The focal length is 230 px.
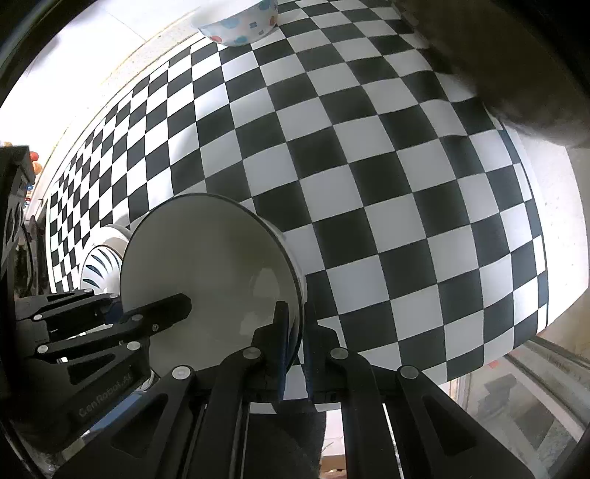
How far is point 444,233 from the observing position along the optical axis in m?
0.15

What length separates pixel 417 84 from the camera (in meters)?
0.14

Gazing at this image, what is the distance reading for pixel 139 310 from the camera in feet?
0.34

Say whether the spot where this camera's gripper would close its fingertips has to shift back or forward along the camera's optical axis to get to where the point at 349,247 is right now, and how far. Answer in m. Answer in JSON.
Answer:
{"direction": "forward", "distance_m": 0.037}

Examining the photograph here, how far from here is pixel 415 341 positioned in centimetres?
15.4

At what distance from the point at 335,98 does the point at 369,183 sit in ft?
0.28

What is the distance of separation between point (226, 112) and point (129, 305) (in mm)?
192

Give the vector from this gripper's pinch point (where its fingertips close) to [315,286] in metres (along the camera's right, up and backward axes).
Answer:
(0.015, 0.008, -0.043)

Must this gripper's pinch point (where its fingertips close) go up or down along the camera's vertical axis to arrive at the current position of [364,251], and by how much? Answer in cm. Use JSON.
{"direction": "up", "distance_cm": 3.6}

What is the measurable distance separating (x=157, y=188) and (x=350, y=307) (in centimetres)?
22.8

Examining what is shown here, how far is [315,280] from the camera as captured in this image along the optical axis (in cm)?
17.2

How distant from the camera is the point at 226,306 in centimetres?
14.5

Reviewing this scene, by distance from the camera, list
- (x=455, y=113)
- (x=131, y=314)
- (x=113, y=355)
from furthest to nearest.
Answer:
(x=455, y=113)
(x=131, y=314)
(x=113, y=355)

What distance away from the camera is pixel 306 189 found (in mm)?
172

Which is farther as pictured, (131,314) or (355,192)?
(355,192)

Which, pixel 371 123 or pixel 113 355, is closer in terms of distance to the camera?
pixel 113 355

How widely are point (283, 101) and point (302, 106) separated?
0.02 metres

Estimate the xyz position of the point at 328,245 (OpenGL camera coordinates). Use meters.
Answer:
(0.025, 0.003, -0.169)

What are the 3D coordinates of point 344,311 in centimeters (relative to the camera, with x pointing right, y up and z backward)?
(3.8, -4.7, -16.8)

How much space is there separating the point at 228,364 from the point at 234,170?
16.3cm

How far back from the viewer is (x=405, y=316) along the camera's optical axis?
0.16m

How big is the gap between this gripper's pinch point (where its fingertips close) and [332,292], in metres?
0.05

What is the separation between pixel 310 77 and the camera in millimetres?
169

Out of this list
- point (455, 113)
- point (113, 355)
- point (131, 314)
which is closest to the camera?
point (113, 355)

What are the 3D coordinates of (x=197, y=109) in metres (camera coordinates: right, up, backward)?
(-0.107, 0.155, -0.197)

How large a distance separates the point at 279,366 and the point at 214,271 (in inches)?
3.38
